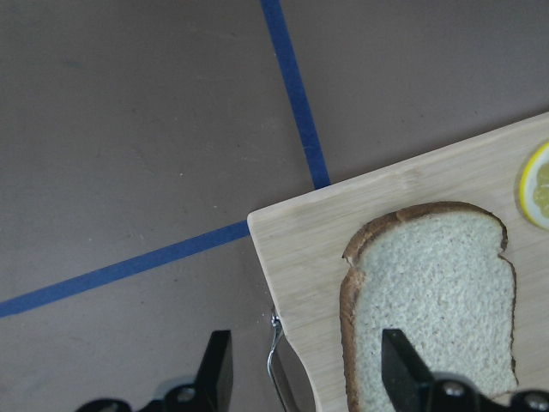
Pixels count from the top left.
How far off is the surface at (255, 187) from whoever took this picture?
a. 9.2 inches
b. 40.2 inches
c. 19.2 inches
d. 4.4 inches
a
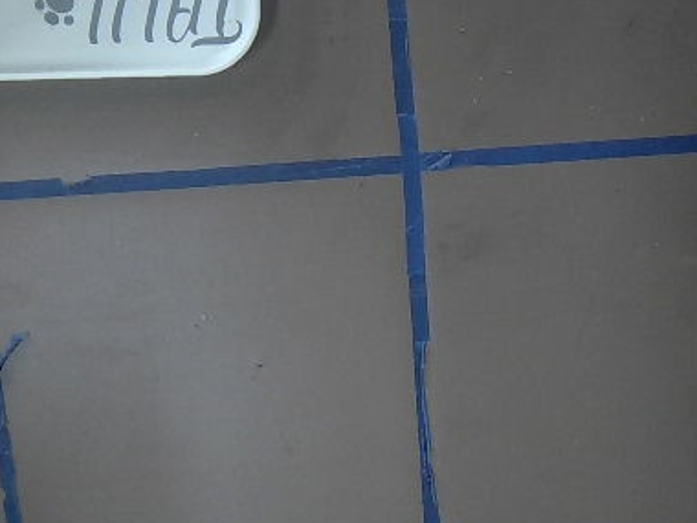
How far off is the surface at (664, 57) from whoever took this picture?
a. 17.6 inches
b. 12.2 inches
a
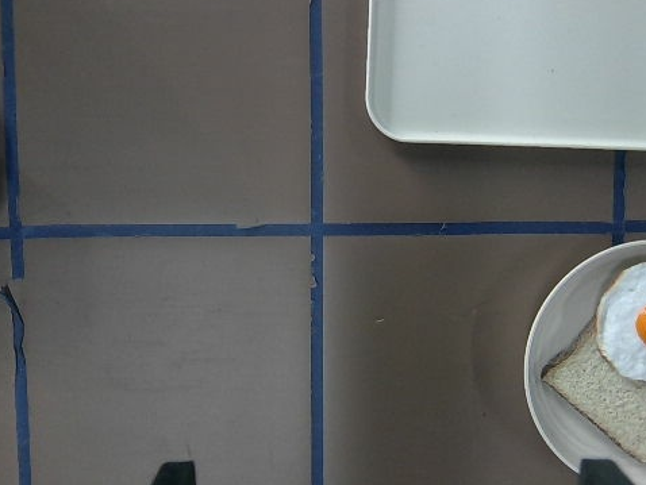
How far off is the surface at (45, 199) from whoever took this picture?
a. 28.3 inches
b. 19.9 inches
b
